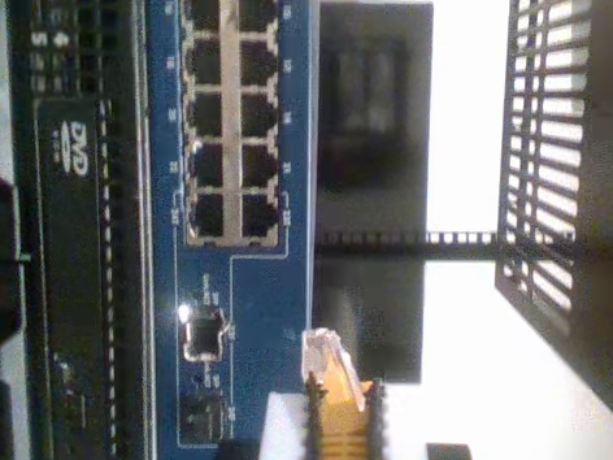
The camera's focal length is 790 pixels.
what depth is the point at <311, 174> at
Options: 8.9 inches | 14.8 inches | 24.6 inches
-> 8.9 inches
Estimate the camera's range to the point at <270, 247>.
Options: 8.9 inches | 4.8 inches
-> 8.9 inches
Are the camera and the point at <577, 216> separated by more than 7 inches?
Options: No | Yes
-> Yes
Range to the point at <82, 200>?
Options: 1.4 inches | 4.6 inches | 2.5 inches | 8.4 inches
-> 8.4 inches
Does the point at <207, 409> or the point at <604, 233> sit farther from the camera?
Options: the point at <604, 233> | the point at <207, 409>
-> the point at <604, 233>
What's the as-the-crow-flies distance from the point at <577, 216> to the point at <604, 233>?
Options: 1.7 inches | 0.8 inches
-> 1.7 inches
